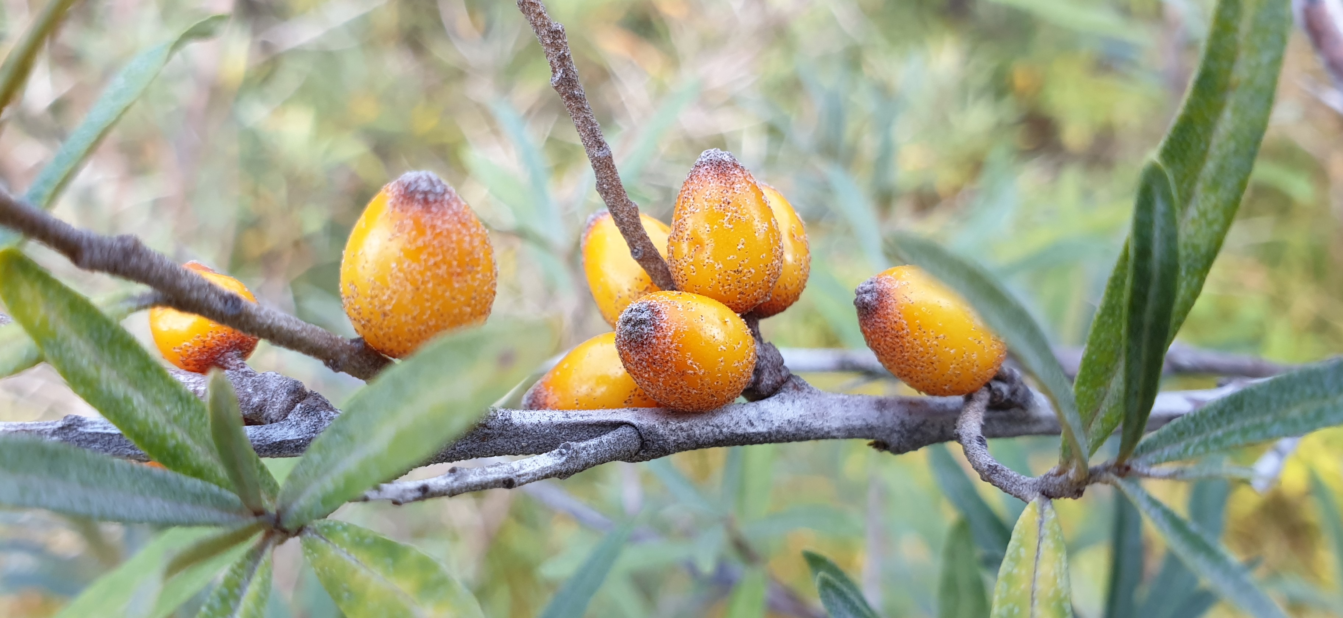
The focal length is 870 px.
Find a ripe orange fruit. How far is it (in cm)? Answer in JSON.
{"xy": [415, 266], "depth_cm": 4.2}
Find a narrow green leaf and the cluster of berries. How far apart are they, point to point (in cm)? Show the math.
Narrow green leaf: at (1148, 301), depth ≈ 4.0 cm
Cluster of berries: at (653, 324), depth ≈ 4.4 cm
Offset in the image plane ≈ 2.3 cm
Depth offset = 4.4 − 4.0 = 0.4 cm
Total distance = √(offset in the image plane² + depth offset²) = √(2.3² + 0.4²) = 2.3 cm
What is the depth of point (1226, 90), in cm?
4.2
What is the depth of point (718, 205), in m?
0.048
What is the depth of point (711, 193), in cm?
4.8
